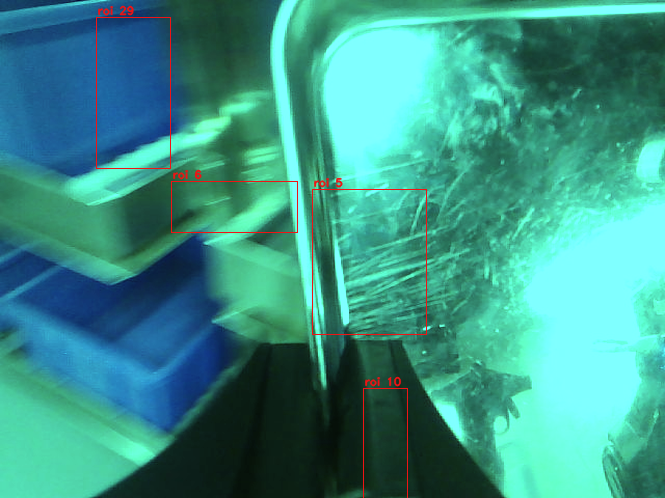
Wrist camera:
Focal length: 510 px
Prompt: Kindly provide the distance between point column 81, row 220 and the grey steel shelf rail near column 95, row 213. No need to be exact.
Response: 2 cm

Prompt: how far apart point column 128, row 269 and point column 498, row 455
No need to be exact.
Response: 45 cm

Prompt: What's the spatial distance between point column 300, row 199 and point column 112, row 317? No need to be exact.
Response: 93 cm

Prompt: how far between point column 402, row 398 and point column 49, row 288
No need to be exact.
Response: 99 cm

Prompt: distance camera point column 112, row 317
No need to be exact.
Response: 97 cm

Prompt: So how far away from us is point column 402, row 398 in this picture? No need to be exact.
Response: 9 cm

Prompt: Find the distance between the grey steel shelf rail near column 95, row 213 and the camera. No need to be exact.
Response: 49 cm

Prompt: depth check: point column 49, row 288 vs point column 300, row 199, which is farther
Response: point column 49, row 288

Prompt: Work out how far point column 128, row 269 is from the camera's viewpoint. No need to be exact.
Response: 54 cm

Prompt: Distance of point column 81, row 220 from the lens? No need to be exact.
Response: 50 cm

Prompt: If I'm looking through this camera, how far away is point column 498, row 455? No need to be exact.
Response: 17 cm

